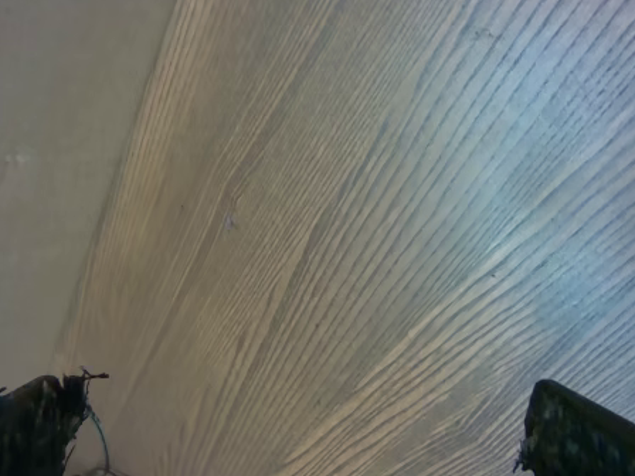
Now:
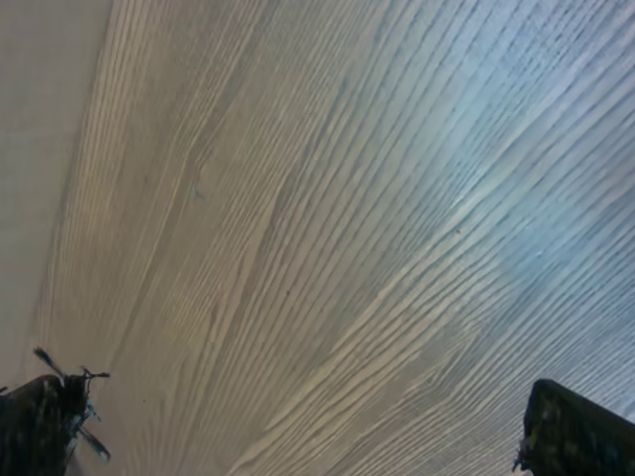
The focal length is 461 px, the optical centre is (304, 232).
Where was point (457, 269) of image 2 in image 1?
[490, 313]
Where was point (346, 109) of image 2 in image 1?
[385, 150]
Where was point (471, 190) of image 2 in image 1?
[507, 236]
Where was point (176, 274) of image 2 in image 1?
[206, 299]
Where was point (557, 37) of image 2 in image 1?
[600, 92]
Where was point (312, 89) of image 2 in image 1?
[352, 130]
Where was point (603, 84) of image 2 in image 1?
out of view
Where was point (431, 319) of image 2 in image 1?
[462, 361]
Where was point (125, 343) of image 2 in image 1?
[149, 365]
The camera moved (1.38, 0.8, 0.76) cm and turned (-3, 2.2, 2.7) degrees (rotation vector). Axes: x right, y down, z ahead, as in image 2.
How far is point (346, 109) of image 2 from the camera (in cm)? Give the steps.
In image 1: (385, 150)
Lens distortion: small
Without the rotation = (385, 150) rotated by (3, -2.2, -2.7) degrees = (363, 122)
Disparity in x = 363 - 346 = 17 px
Pixels from centre = 363 - 304 = 59 px
Depth = (focal length · move right - pixels from centre · move ahead) / disparity = (461 · 1.38 - 59 · 0.76) / 17 = (636.18 - 44.84) / 17 = 591.34 / 17 = 34.8 cm
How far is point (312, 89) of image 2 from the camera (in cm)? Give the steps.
In image 1: (352, 130)
Lens distortion: small
Without the rotation = (352, 130) rotated by (3, -2.2, -2.7) degrees = (329, 103)
Disparity in x = 329 - 312 = 17 px
Pixels from centre = 329 - 304 = 25 px
Depth = (focal length · move right - pixels from centre · move ahead) / disparity = (461 · 1.38 - 25 · 0.76) / 17 = (636.18 - 19) / 17 = 617.18 / 17 = 36.3 cm
